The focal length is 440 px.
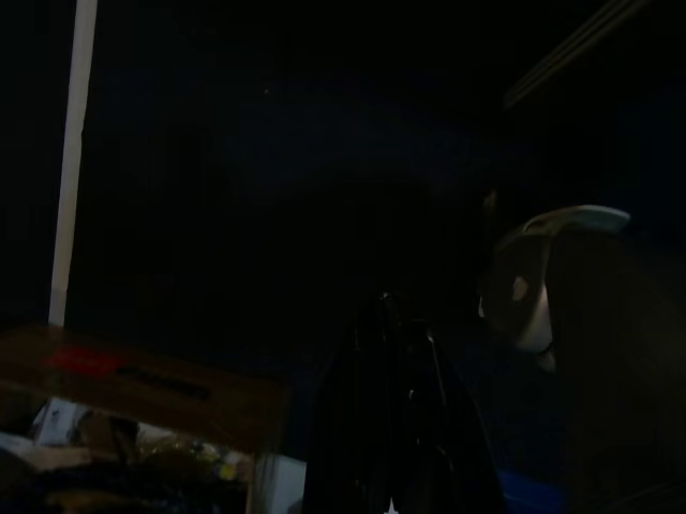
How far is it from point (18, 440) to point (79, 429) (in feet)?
0.31

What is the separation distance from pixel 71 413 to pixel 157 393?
0.467ft

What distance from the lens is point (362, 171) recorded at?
1.853 ft

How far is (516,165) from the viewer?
0.53 metres

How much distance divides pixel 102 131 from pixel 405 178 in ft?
1.39

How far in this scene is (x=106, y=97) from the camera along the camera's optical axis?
1.924ft

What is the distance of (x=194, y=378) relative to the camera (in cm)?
60.0

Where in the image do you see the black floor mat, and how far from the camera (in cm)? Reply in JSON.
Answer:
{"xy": [268, 161], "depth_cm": 57.6}

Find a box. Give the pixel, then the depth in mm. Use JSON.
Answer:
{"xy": [139, 384], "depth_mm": 552}

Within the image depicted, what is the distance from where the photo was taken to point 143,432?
0.56 meters

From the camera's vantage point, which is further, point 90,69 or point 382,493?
point 90,69

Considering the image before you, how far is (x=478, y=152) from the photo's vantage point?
0.54m

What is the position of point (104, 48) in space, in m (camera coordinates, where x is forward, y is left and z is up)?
(0.575, 0.324, 0.280)

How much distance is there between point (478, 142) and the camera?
53.5cm

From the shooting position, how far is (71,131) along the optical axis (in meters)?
0.60

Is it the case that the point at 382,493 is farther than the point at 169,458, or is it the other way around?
the point at 169,458

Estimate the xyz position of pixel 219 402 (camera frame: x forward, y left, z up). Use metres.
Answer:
(0.561, 0.165, -0.189)

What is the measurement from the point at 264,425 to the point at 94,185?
41.2cm
